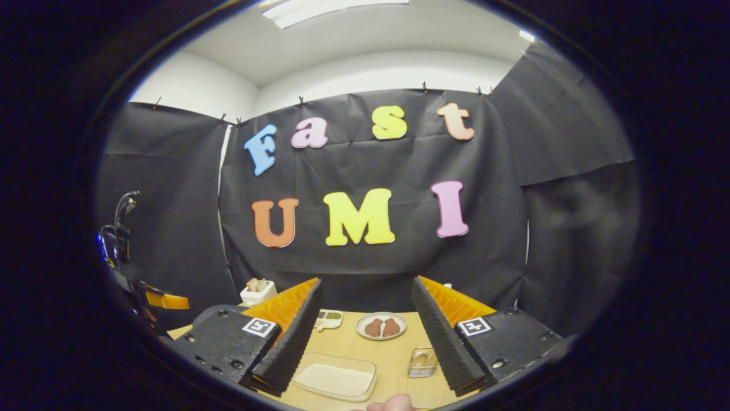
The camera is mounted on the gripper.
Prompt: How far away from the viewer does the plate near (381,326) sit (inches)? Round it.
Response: 23 inches.

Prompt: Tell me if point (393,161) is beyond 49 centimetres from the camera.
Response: Yes.

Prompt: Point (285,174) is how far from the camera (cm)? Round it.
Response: 97 centimetres.

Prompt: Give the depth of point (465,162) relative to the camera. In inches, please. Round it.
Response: 34 inches.

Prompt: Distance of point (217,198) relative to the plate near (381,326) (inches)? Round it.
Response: 47 inches.

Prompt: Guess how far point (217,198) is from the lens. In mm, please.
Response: 858 millimetres.

